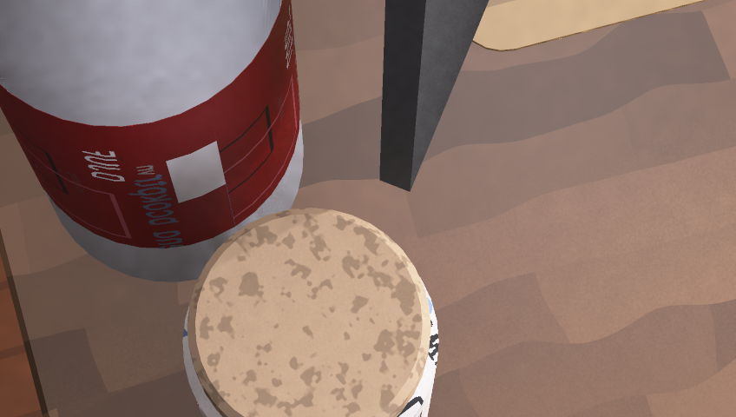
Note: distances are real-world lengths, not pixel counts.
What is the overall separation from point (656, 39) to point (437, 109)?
0.149 m

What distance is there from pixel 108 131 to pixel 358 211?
15.8 centimetres

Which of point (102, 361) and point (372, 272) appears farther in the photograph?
point (102, 361)

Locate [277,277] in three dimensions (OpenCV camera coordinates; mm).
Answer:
(-21, 16, 498)

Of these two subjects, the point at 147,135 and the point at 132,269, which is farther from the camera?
the point at 132,269

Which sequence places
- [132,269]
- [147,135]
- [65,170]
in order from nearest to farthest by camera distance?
1. [147,135]
2. [65,170]
3. [132,269]

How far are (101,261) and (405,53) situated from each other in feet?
0.701

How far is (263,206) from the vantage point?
0.589 m

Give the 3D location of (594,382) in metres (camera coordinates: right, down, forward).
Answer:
(0.064, 0.049, 0.614)

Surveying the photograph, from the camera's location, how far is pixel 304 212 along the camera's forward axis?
1.649 feet

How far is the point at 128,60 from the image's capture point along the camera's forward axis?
0.439 meters

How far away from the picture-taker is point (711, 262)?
62.3cm

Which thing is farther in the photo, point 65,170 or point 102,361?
point 102,361

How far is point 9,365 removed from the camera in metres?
1.347

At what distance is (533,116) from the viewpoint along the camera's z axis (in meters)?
0.634

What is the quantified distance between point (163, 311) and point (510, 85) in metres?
0.122

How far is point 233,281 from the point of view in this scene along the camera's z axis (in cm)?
49.8

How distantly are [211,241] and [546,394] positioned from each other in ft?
0.349

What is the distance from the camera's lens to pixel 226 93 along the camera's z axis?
482 mm

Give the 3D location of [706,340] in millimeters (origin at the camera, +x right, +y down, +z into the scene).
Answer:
(97, 38, 617)

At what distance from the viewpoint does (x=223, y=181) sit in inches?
21.25

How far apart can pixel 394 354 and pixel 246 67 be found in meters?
0.074

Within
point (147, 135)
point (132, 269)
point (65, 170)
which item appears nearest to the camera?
point (147, 135)
